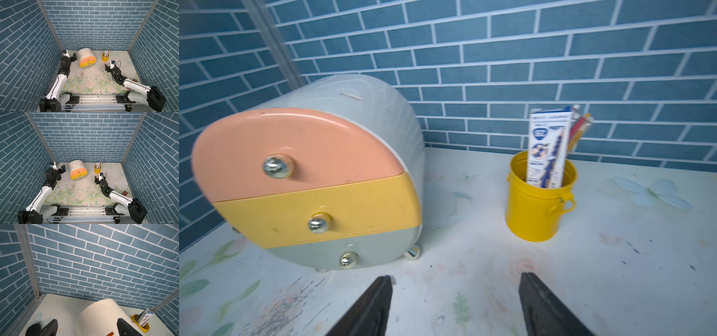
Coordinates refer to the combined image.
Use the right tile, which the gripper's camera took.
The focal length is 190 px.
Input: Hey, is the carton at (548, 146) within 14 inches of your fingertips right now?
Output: yes
